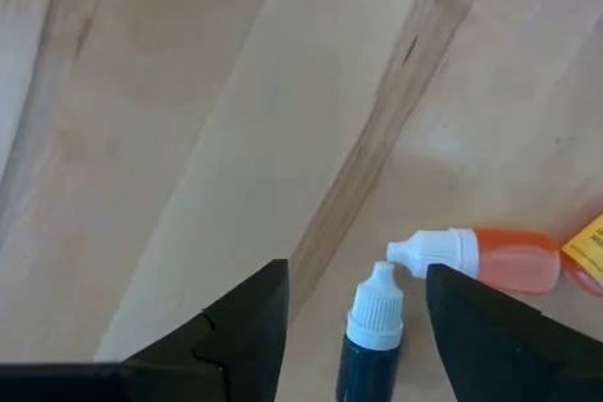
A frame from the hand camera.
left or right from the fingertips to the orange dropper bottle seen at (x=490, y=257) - Right
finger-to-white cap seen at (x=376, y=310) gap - 2 cm
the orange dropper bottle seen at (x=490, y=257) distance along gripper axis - 1 cm
